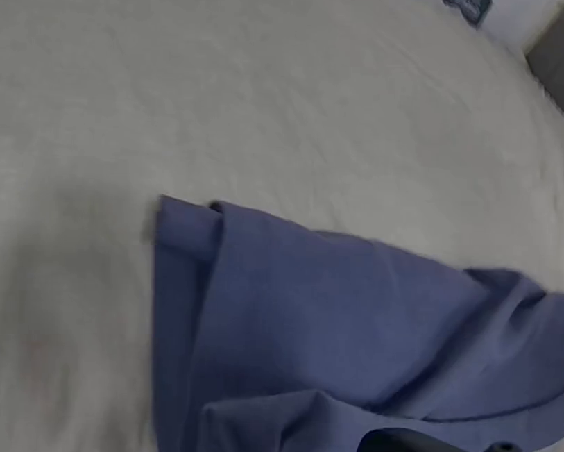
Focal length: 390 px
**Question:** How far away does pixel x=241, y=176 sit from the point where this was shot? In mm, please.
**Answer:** 230 millimeters

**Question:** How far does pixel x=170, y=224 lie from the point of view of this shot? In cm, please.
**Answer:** 18.7 centimeters

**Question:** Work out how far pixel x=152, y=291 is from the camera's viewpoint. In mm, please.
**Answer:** 175 millimeters

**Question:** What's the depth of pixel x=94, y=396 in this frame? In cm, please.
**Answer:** 14.3 centimeters

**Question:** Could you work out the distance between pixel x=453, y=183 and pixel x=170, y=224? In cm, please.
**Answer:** 31.0 centimeters

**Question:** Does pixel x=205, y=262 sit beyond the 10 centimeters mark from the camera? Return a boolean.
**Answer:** true

